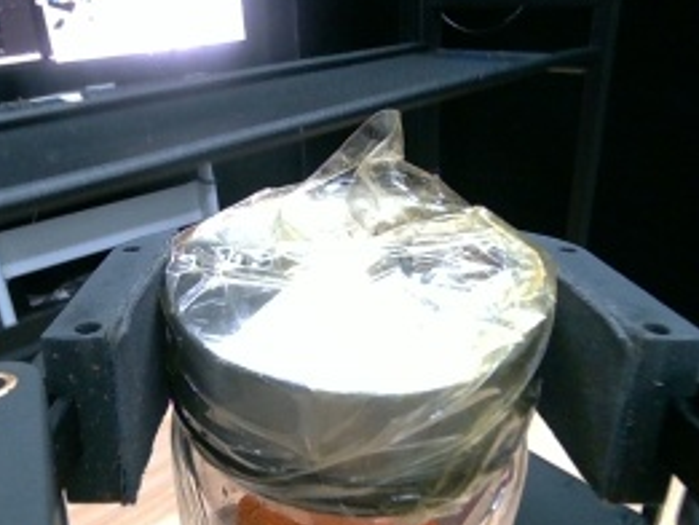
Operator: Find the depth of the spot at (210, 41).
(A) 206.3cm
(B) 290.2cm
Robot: (A)
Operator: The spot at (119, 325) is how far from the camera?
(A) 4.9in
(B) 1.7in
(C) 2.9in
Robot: (C)
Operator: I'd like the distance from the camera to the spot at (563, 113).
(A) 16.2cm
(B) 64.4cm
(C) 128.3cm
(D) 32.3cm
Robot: (C)
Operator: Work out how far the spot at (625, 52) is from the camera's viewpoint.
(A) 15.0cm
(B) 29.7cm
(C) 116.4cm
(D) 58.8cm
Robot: (C)
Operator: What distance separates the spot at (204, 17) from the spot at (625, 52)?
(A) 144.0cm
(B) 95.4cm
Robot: (A)
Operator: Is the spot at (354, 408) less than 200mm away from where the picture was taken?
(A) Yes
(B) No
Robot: (A)
